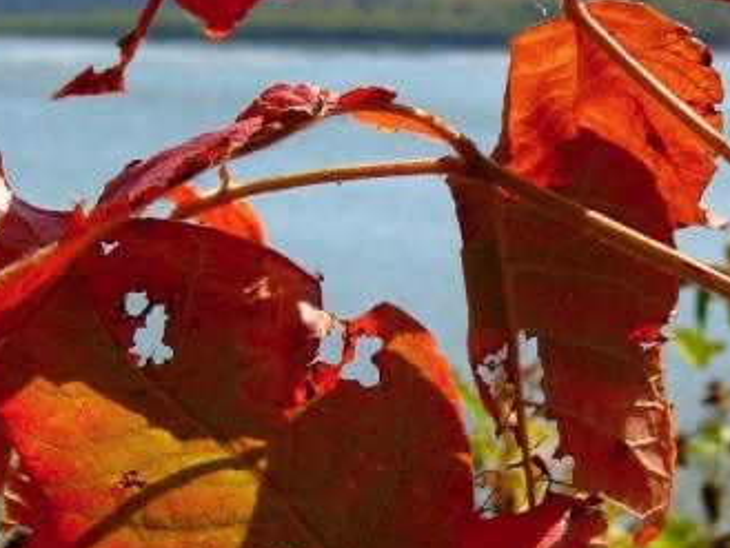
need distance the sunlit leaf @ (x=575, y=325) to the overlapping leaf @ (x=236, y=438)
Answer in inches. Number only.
3
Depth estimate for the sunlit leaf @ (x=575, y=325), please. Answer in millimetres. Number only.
453
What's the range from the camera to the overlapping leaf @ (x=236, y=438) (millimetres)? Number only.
423
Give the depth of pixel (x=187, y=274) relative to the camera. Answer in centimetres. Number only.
42
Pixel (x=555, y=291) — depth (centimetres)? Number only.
45
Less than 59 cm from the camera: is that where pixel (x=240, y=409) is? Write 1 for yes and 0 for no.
1
